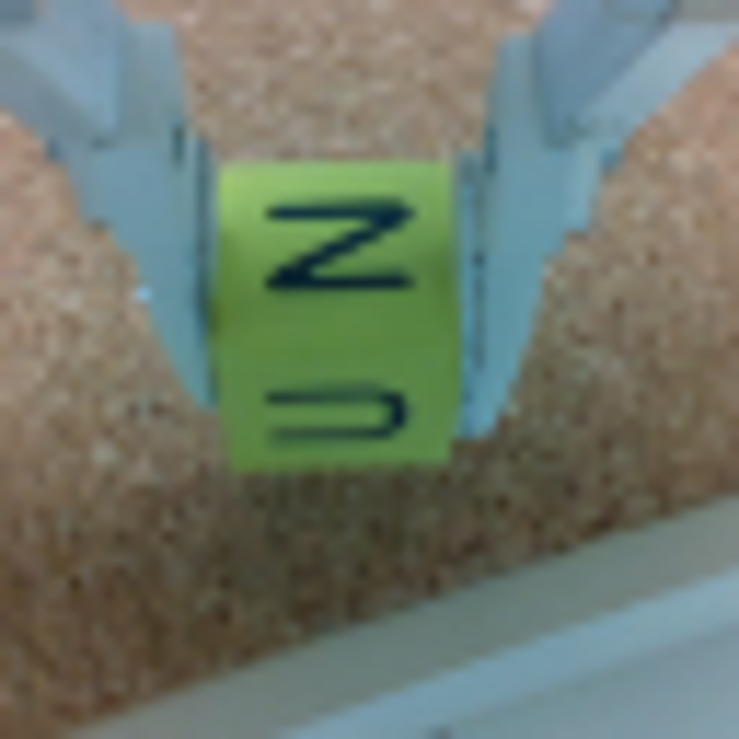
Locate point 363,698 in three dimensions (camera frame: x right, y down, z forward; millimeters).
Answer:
(-1, 64, 239)

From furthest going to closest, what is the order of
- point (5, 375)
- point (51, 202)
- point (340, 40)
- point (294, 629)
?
1. point (340, 40)
2. point (51, 202)
3. point (5, 375)
4. point (294, 629)

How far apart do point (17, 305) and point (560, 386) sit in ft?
0.355

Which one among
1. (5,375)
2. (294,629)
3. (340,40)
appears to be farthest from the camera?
(340,40)

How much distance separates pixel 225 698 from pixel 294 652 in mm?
17

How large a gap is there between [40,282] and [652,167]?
0.420 ft

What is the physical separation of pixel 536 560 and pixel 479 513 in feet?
0.042

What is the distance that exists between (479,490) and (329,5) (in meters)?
0.130

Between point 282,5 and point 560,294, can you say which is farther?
point 282,5

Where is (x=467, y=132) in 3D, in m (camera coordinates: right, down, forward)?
(0.021, -0.051, 0.261)

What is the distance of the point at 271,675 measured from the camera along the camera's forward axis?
0.210 metres

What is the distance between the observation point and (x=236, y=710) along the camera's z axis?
217 millimetres

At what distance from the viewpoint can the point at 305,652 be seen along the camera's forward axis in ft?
0.677

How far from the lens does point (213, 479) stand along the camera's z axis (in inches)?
8.69

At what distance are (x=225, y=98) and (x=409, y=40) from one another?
4.4 cm

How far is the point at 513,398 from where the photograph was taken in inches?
8.89

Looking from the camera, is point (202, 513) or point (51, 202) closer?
point (202, 513)

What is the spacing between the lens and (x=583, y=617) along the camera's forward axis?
243 millimetres

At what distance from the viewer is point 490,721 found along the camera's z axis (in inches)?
11.99

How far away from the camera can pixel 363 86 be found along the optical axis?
0.270 meters

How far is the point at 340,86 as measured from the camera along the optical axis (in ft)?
0.887

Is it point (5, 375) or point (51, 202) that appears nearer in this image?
point (5, 375)

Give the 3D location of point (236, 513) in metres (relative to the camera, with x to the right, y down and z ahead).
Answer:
(-0.024, 0.026, 0.217)
